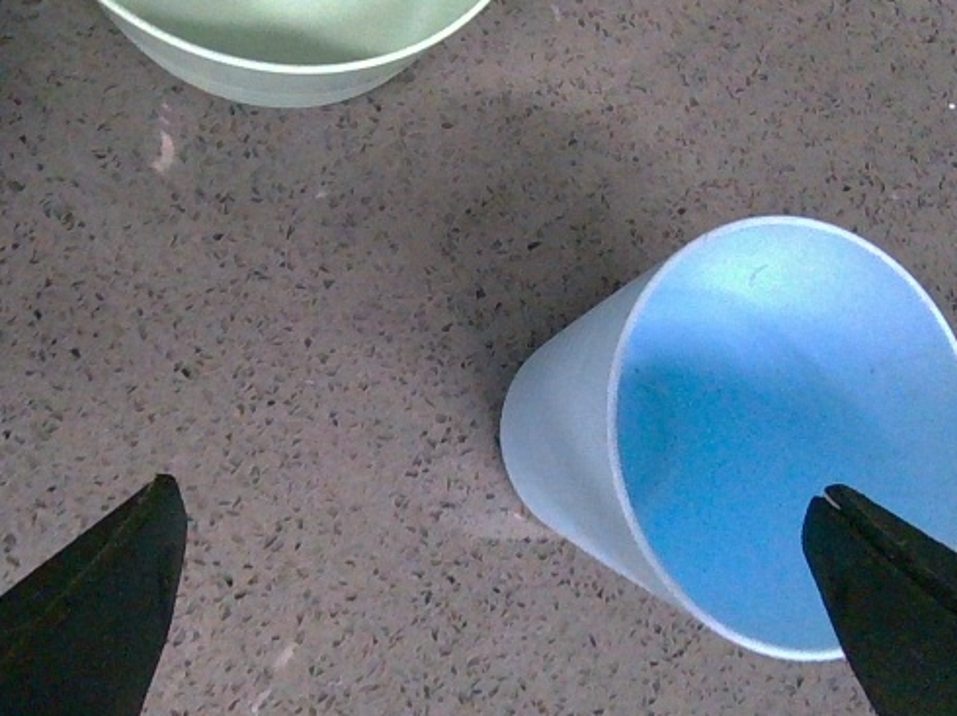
Q: Lateral offset direction of the cup @ (778, 363) relative to the TCP: left or right?
A: Right.
Q: How far does the hand need to go straight ahead to be even with the cup @ (778, 363) in cm?
A: 7.4 cm.
